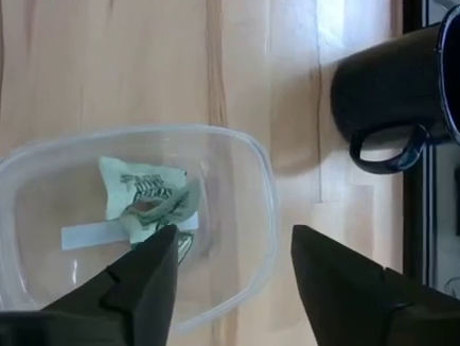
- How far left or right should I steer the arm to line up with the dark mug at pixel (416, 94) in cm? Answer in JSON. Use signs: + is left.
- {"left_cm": -13.0}
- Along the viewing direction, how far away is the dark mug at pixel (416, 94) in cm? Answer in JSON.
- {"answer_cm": 23.5}
